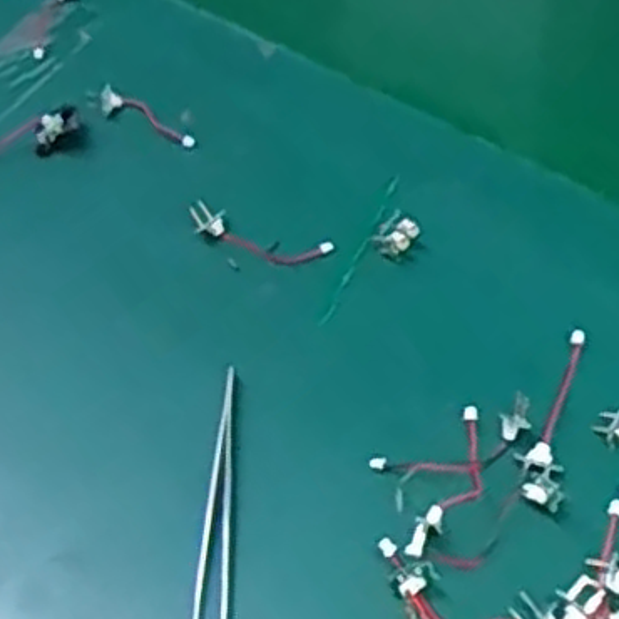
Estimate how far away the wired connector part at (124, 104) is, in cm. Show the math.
Opposite edges: (97, 96), (195, 145)
True size ≈ 5.1 cm
Size in the image = sqrt((195 - 97)^2 + (145 - 96)^2) = 110 px
Focal length ≈ 1060 px
Depth = focal length * true size / size in the image = 1060 * 5.1 / 110 = 49.1 cm
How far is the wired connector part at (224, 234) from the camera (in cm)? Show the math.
Opposite edges: (189, 212), (331, 256)
True size ≈ 6.1 cm
Size in the image = sqrt((331 - 189)^2 + (256 - 212)^2) = 149 px
Depth = focal length * true size / size in the image = 1060 * 6.1 / 149 = 43.4 cm
